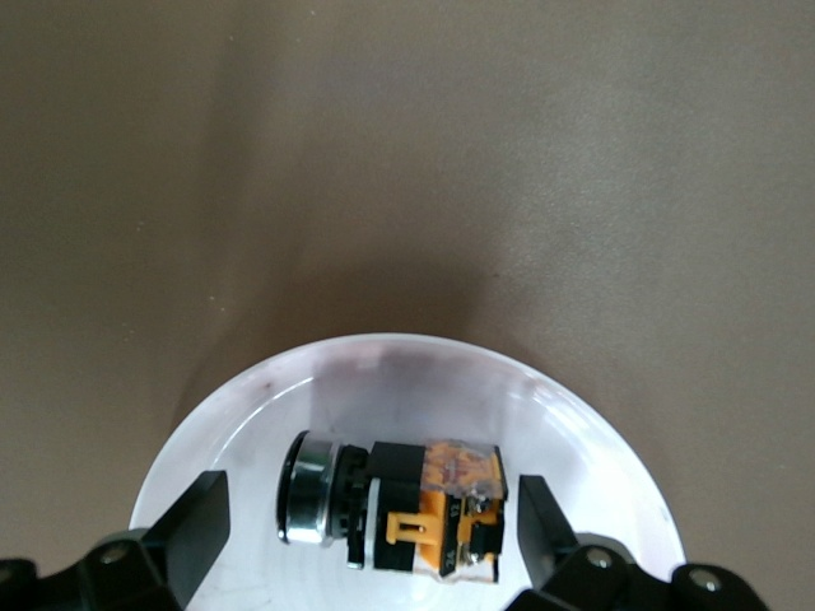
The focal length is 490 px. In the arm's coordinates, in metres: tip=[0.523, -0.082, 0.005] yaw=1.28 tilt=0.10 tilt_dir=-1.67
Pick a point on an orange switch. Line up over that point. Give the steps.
Orange switch: pixel (408, 511)
Going straight down, the gripper lands at: (378, 486)
Error right in the picture ~ 0.012 m
Error up in the picture ~ 0.004 m
Picture right, in the arm's axes = (cos(yaw), sin(yaw)) = (cos(1.28), sin(1.28)) = (0.287, 0.958)
Picture up, in the arm's axes = (-sin(yaw), cos(yaw)) = (-0.958, 0.287)
Move = error right * picture right + error up * picture up = 0.012 * (0.287, 0.958) + 0.004 * (-0.958, 0.287) = (0.000, 0.013) m
New position = tip + move = (0.523, -0.082) + (0.000, 0.013) = (0.523, -0.069) m
Distance to move = sqrt(0.000**2 + 0.013**2) = 0.013 m
Lined up already (within 0.02 m)? 0.013 < 0.02, so yes
